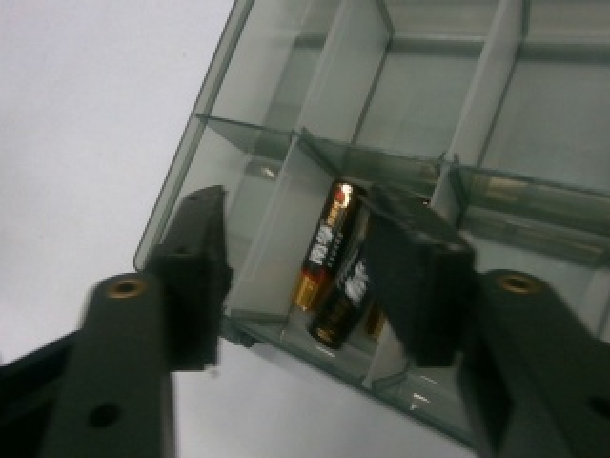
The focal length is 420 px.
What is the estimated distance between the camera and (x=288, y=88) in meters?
0.192

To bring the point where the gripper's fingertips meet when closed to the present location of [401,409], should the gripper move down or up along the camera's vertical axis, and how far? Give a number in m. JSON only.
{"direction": "down", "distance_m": 0.039}

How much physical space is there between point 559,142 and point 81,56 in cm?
28.9

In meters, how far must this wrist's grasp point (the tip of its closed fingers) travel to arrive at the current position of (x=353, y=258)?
0.037

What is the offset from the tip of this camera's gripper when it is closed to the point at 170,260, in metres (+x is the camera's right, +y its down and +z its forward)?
(-0.023, -0.001, -0.038)

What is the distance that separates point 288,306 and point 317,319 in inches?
0.77

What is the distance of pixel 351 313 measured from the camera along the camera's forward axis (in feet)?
0.464

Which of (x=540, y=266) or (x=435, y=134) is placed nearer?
(x=540, y=266)

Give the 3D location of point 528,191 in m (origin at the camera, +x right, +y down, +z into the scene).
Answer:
(0.057, -0.010, 0.112)

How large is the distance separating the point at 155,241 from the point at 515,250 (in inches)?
4.95

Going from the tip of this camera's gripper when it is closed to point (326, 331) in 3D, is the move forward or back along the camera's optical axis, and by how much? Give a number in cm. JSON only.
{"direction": "forward", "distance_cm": 3.1}

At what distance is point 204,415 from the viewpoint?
0.173 meters

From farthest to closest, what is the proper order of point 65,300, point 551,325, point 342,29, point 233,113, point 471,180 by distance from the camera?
1. point 65,300
2. point 233,113
3. point 342,29
4. point 471,180
5. point 551,325

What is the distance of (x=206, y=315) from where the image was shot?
0.255 feet

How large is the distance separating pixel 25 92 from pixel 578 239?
1.168 ft

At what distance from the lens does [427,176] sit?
131 millimetres

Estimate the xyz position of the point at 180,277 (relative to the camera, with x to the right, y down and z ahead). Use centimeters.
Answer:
(-2.3, 0.9, 7.5)

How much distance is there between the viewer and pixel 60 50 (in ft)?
0.952

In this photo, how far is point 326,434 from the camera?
0.152 meters

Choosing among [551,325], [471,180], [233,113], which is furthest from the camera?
[233,113]

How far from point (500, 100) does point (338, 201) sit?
6.7 centimetres

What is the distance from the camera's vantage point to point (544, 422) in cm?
5.1

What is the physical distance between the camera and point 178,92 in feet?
0.735

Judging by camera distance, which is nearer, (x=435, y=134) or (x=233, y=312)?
(x=233, y=312)

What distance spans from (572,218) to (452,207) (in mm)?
31

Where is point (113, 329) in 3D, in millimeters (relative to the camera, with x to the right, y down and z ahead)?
(-30, 16, 61)
